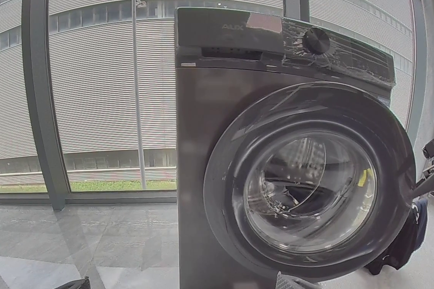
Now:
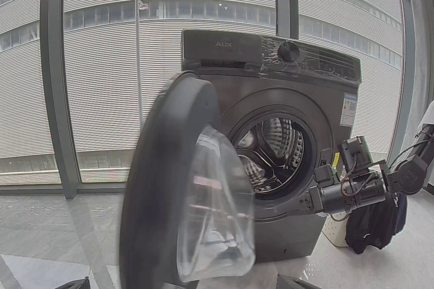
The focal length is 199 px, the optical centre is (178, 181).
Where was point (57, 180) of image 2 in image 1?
[45, 188]
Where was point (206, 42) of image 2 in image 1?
[208, 25]
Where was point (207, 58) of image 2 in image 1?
[210, 45]
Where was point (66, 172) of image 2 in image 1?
[52, 181]
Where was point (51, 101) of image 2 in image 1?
[34, 103]
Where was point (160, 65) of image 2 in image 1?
[158, 64]
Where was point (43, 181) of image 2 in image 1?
[31, 189]
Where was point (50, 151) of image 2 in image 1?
[36, 157]
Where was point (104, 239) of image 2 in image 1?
[92, 260]
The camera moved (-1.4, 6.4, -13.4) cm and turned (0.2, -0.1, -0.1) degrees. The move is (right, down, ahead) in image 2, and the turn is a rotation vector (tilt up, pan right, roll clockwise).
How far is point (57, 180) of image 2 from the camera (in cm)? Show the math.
Same point in image 1: (45, 188)
Lens distortion: too large to triangulate
Depth by eye ≈ 141.5 cm
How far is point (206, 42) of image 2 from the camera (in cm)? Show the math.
Same point in image 1: (208, 25)
Lens distortion: too large to triangulate
Depth by eye ≈ 44.8 cm
